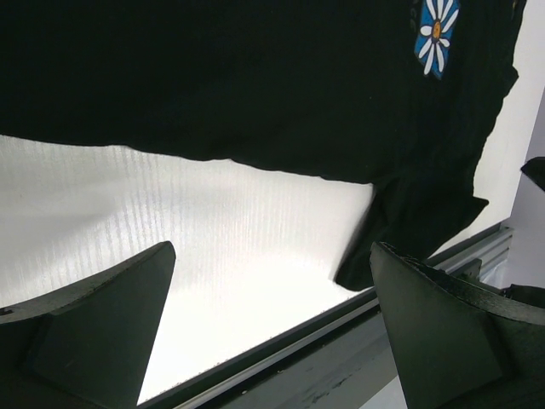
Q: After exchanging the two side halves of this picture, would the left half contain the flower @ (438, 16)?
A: yes
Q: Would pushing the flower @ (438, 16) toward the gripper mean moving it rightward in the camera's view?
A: no
